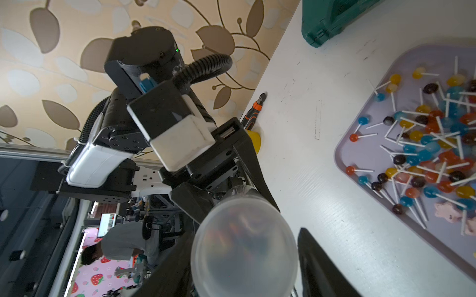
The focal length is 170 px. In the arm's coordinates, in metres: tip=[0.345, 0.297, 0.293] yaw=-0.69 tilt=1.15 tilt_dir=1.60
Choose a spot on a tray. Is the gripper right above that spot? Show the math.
Tray: at (362, 154)
Where the gripper would land: (397, 217)
Error right in the image ≈ -0.031 m
Error up in the image ≈ 0.095 m
Image right, in the arm's axes = (cos(yaw), sin(yaw)) = (cos(-0.69), sin(-0.69)) = (0.771, -0.637)
Image up, in the arm's axes = (-sin(yaw), cos(yaw)) = (0.637, 0.771)
Move = error right × image right + error up × image up = -0.031 × (0.771, -0.637) + 0.095 × (0.637, 0.771) = (0.037, 0.093) m
Goal = tip + move = (0.345, 0.297) + (0.037, 0.093) = (0.382, 0.390) m
Length of the move = √(0.037² + 0.093²) = 0.100 m
Lined up (within 0.02 m)? 0.100 ≥ 0.02, so no
